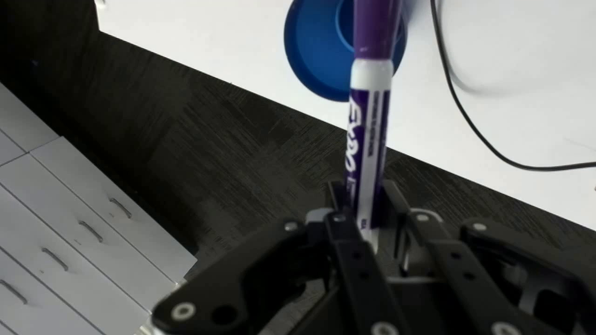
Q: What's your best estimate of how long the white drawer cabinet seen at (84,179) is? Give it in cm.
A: About 76.2 cm.
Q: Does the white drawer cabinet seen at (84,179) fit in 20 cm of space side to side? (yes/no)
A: Yes
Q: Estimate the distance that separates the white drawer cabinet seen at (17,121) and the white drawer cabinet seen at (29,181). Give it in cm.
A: About 27.0 cm, straight-line.
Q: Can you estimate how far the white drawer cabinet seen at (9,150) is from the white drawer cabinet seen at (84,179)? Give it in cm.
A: Around 26.5 cm.
